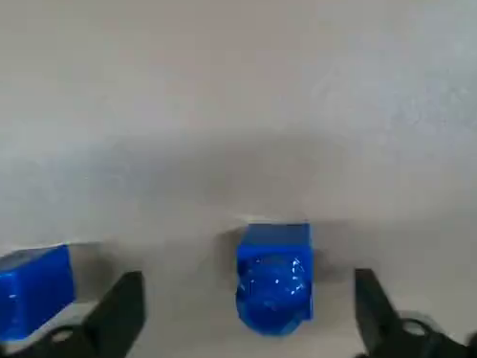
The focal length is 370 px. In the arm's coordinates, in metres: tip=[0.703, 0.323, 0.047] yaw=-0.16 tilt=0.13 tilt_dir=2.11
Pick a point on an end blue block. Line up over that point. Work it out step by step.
End blue block: at (273, 286)
Spot straight below the gripper: (252, 273)
Error right in the image ≈ 0.010 m
Error up in the image ≈ 0.000 m
Image right, in the arm's axes = (cos(yaw), sin(yaw)) = (cos(-0.16), sin(-0.16)) = (0.987, -0.159)
Image up, in the arm's axes = (-sin(yaw), cos(yaw)) = (0.159, 0.987)
Move = error right × image right + error up × image up = 0.010 × (0.987, -0.159) + 0.000 × (0.159, 0.987) = (0.010, -0.002) m
Target = tip + move = (0.703, 0.323) + (0.010, -0.002) = (0.713, 0.321) m
Length of the move = √(0.010² + (-0.002)²) = 0.010 m
Lined up already (within 0.02 m)? 0.010 < 0.02, so yes
